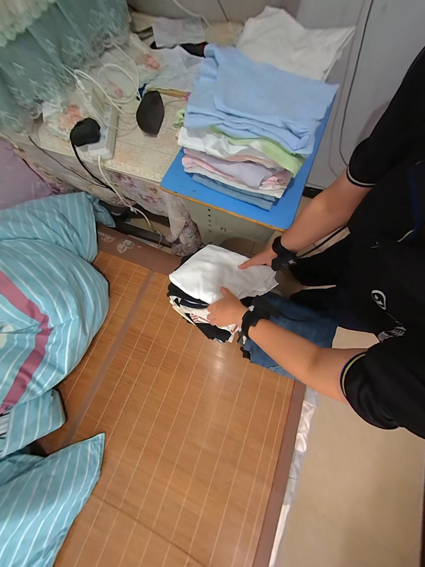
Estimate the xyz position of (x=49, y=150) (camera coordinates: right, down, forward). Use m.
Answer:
(-0.585, -0.478, 0.645)

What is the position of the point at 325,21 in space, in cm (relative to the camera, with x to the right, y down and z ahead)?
(41.6, -96.1, 65.9)

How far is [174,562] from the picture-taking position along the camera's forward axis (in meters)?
0.558

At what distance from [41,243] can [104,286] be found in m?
0.268

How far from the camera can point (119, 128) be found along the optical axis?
1.992 feet

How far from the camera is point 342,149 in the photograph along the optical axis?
1070 mm

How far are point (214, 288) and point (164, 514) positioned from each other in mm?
767

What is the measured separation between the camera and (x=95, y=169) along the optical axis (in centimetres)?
67.2

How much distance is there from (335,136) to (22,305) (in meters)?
1.633

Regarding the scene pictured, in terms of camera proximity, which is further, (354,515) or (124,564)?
(354,515)

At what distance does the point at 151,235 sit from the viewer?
122.2 cm

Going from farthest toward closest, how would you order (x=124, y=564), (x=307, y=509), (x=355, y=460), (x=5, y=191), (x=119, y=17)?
(x=355, y=460) > (x=307, y=509) > (x=5, y=191) > (x=119, y=17) > (x=124, y=564)

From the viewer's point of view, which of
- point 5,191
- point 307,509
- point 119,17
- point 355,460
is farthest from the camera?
point 355,460

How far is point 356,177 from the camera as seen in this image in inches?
10.65

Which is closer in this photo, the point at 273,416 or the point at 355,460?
the point at 273,416

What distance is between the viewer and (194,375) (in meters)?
0.702

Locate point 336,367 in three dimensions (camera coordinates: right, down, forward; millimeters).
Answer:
(179, 120, 259)

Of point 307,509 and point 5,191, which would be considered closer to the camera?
point 5,191

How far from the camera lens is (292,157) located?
0.384 metres

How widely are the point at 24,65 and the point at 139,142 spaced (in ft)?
1.082

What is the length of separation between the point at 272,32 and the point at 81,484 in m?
1.467

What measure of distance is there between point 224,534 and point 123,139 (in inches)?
52.12

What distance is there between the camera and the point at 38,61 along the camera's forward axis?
1.731 feet
